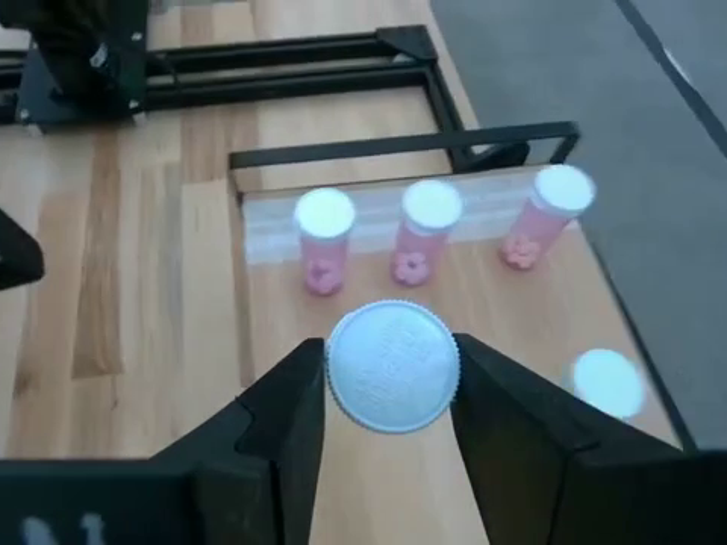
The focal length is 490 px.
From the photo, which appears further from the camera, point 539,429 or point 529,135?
point 529,135

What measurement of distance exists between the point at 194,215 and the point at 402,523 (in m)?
0.34

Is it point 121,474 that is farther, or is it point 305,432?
point 305,432

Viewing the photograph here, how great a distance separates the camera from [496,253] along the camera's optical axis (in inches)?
11.20

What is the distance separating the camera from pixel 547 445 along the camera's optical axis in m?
0.06

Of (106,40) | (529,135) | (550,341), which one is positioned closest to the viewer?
(550,341)

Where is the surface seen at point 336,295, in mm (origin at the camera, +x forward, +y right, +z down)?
(264, -15, 13)

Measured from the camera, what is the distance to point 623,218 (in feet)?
5.13

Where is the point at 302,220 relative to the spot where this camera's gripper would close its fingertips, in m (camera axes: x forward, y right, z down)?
(0.103, -0.032, -0.042)

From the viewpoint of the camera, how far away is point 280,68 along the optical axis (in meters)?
0.55

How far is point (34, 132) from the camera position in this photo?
485mm

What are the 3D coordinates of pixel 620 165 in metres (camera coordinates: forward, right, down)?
(1.668, 0.849, -0.354)

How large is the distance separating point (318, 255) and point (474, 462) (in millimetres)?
151

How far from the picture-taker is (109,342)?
0.39 metres

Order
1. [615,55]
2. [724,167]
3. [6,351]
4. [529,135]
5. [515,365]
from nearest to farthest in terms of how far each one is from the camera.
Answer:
[515,365]
[529,135]
[6,351]
[724,167]
[615,55]

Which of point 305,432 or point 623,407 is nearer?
point 305,432

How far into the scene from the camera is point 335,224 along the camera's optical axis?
0.700 feet

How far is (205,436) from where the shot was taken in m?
0.06

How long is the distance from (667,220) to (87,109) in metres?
1.64

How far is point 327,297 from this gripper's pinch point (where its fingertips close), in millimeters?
156

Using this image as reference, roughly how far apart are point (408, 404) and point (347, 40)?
0.56 meters

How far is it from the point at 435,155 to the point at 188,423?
345 millimetres

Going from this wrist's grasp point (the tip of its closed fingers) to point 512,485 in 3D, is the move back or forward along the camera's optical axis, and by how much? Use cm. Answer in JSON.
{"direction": "back", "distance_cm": 3.6}

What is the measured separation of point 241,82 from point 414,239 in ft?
1.27

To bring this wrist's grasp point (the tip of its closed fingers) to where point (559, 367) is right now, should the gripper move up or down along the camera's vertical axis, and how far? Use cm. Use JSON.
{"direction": "down", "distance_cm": 2.9}

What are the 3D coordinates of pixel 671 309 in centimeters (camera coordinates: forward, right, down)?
(141.5, 86.3, 10.4)

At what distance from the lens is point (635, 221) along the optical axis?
1560mm
